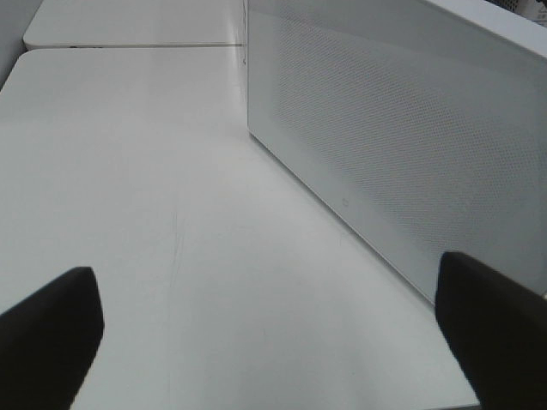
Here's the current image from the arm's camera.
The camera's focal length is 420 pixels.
- Can you tell how far the point at 66,229 is from the camera, in cm? Number only.
= 44.7
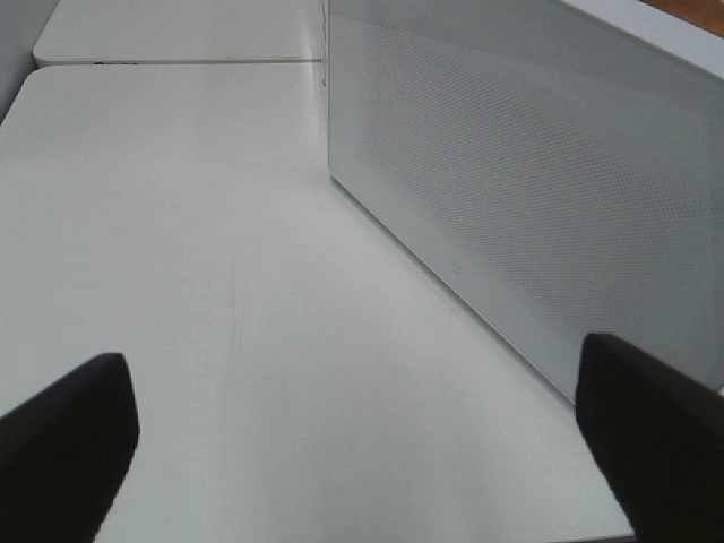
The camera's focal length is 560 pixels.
- Can you tell how far the white dotted panel seen at 509,192 is from the camera, in cm? Number only.
= 35.1
